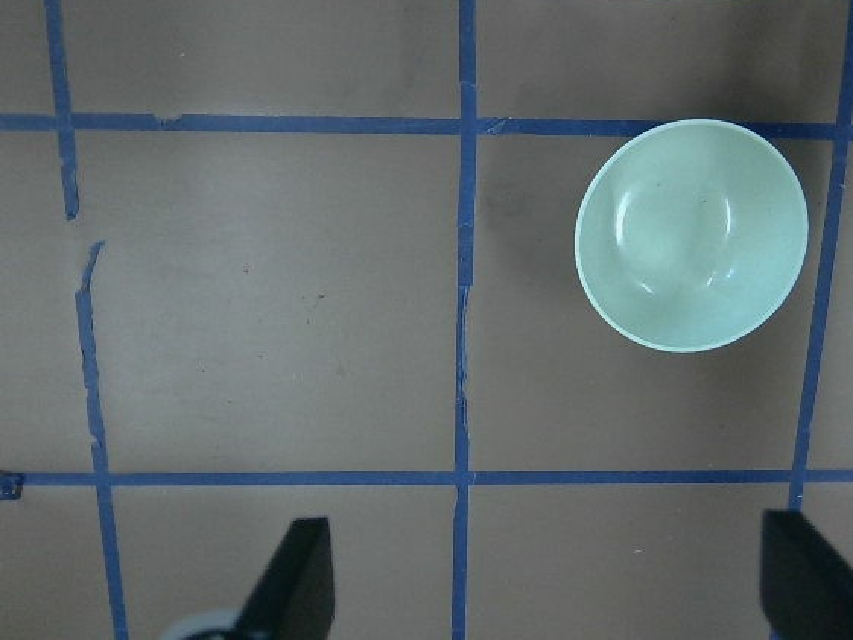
sideways + vertical offset from gripper axis to the green bowl at pixel (691, 233)
Report lengths in mm.
Answer:
116 millimeters right and 52 millimeters up
how far away is the green bowl at pixel (691, 233) from the camera in this shot
Report lengths in mm.
Answer:
452 millimeters
